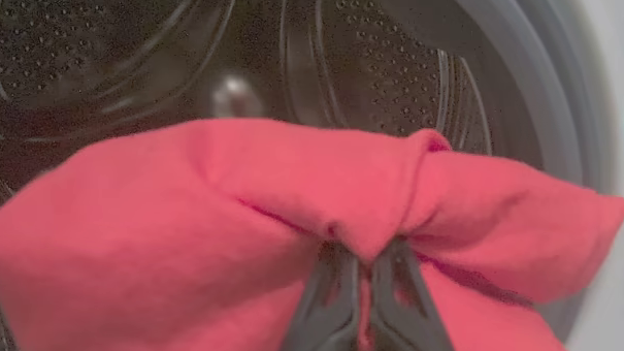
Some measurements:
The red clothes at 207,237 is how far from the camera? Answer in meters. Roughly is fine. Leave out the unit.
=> 0.10
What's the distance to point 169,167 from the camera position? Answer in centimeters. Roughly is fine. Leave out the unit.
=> 11
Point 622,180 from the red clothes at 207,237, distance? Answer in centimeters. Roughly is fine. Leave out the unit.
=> 19
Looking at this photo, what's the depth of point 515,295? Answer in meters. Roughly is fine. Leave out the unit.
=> 0.11
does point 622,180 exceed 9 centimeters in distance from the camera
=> yes
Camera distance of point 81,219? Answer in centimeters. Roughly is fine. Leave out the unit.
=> 11
